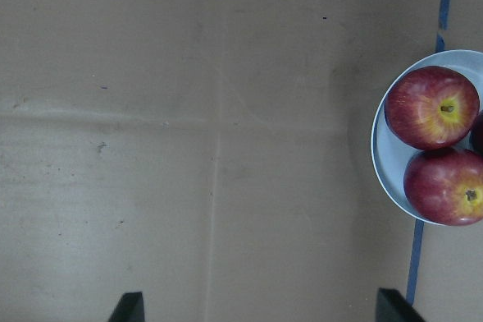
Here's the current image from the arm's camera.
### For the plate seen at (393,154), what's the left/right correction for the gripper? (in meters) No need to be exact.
right by 0.16 meters

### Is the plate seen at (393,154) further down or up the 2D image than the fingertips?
up

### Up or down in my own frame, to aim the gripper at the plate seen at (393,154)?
up

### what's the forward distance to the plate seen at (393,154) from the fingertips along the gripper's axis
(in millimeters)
254 millimeters

